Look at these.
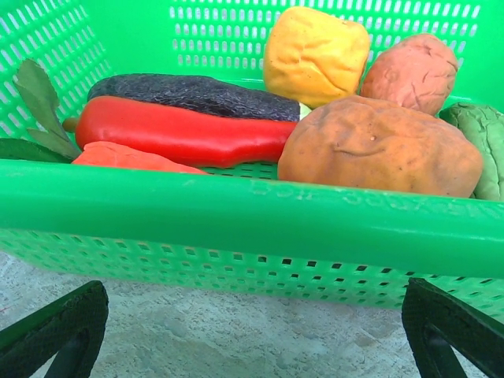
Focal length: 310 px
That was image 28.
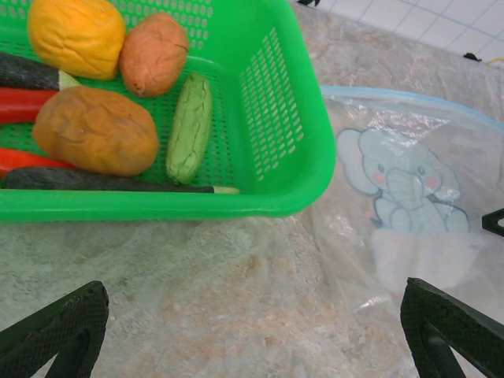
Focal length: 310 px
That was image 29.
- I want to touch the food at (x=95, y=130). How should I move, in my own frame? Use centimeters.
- Left by 10.8 cm, then up by 1.4 cm, then forward by 13.3 cm
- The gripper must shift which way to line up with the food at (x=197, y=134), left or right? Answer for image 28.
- Left
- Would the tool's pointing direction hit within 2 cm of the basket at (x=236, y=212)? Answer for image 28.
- Nope
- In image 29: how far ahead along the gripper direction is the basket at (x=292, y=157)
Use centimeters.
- 16.0 cm
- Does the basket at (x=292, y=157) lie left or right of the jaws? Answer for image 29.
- Right
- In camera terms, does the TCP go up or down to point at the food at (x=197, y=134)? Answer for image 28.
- Up
